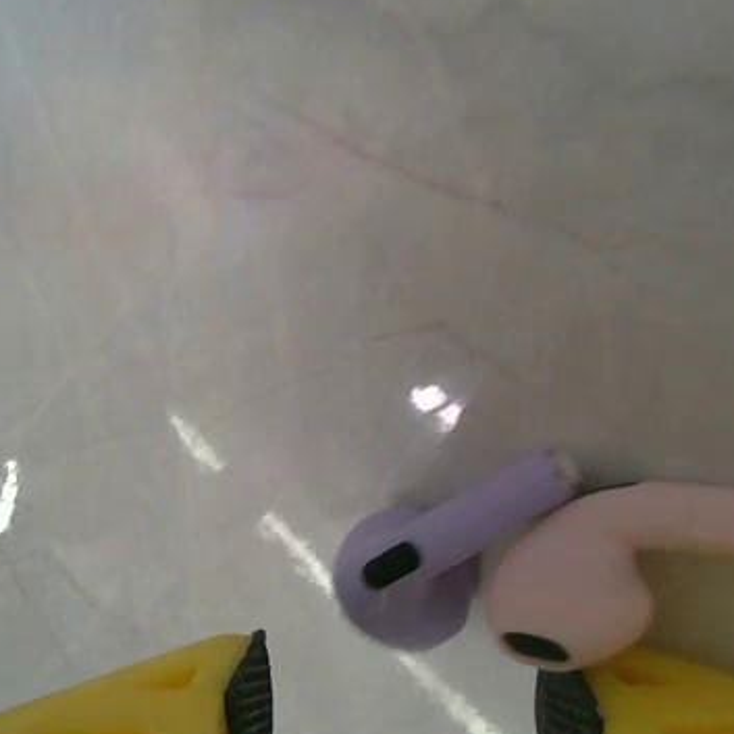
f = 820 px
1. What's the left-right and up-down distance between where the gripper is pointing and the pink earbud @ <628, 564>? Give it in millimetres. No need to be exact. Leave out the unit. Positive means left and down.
[-22, -21]
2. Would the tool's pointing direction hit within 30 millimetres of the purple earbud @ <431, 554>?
yes
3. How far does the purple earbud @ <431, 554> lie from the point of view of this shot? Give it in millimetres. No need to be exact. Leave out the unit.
86
